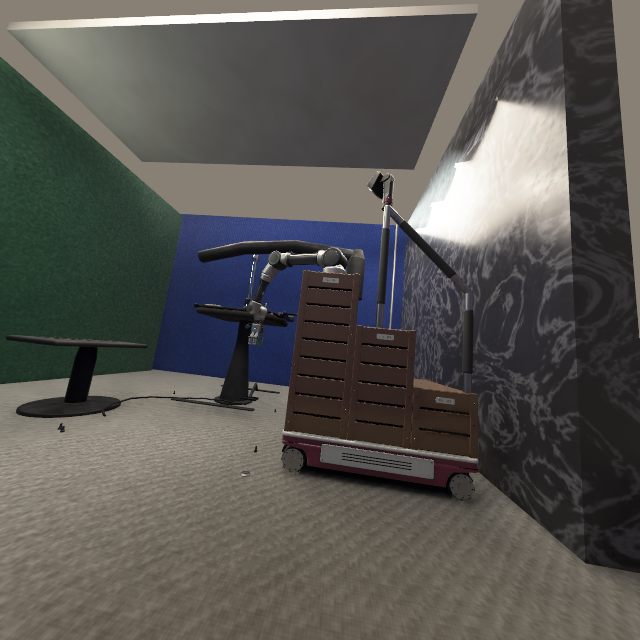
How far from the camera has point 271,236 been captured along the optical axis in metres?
3.313

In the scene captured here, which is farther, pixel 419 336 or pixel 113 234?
pixel 113 234

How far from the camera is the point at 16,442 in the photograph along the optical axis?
0.929 m

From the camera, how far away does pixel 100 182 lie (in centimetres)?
223.7

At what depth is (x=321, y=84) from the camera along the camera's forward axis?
1539 millimetres

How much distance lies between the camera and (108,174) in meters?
2.303

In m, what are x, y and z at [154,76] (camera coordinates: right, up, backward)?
(-1.165, 1.714, -1.600)

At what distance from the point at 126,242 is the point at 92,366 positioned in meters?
1.774

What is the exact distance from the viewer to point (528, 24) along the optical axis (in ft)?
3.499

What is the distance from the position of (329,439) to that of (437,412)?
44.4cm

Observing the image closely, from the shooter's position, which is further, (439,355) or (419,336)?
(419,336)

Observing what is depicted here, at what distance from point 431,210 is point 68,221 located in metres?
3.285

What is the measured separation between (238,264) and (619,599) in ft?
11.966

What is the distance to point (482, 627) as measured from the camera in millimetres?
448

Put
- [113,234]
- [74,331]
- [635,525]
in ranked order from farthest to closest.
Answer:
[113,234]
[74,331]
[635,525]

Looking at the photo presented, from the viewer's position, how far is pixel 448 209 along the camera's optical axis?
176.3 cm

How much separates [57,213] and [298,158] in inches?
84.05

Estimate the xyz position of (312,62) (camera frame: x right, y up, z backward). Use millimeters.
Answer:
(-47, 1615, -1427)

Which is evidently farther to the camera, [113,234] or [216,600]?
[113,234]

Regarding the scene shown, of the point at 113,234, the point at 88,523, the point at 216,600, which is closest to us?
the point at 216,600

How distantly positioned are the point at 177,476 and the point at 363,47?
7.709 ft

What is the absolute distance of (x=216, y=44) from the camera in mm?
1390

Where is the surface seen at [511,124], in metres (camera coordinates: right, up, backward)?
(0.943, 0.962, -1.119)
